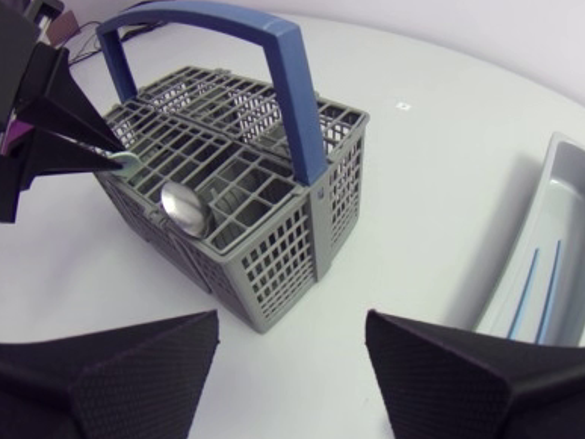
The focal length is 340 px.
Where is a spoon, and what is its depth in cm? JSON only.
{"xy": [183, 206], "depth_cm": 17.8}
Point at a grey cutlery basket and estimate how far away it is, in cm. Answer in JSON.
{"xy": [290, 206], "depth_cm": 19.5}
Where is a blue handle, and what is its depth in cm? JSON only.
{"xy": [241, 21], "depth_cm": 13.8}
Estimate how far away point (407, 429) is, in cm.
8.0
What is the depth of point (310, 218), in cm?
21.8
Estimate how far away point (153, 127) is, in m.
0.26
